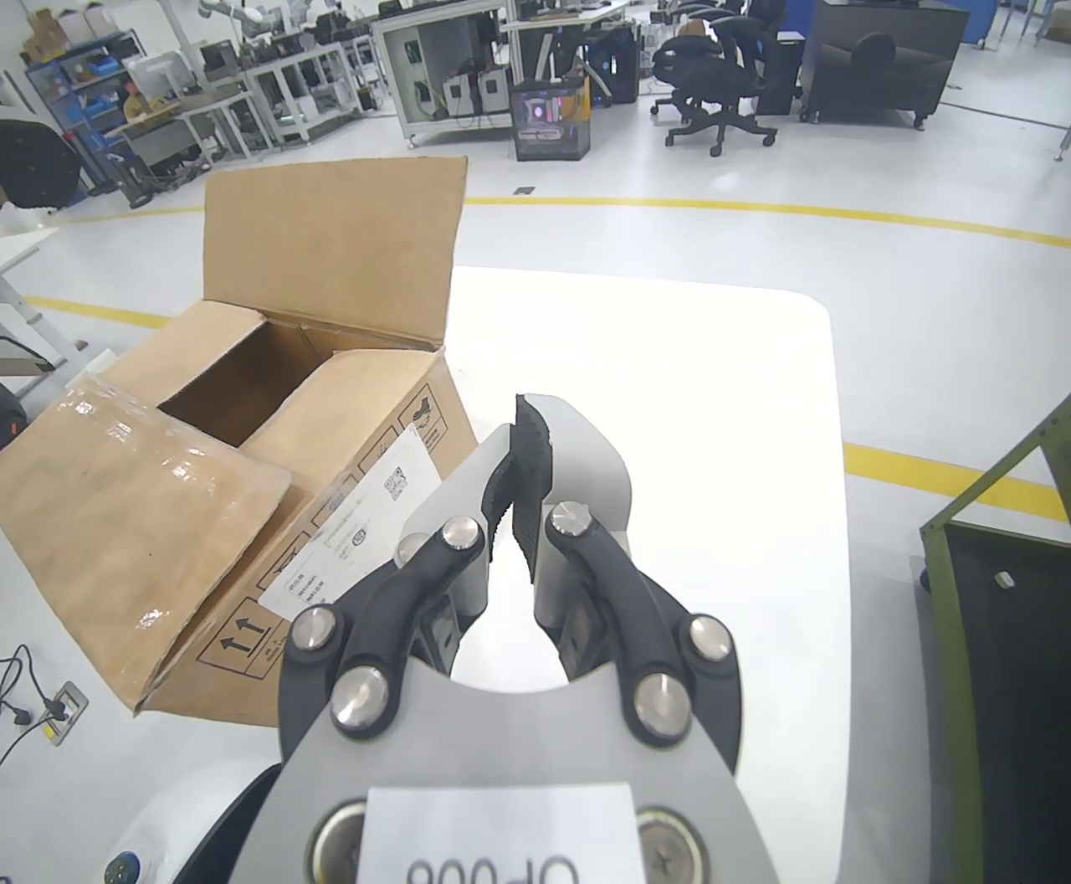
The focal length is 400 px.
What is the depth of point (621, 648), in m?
0.065
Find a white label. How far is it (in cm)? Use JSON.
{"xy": [555, 833], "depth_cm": 4.6}
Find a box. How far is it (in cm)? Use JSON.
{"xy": [154, 501], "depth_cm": 20.3}
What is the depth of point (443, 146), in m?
3.087
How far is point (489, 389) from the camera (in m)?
0.471
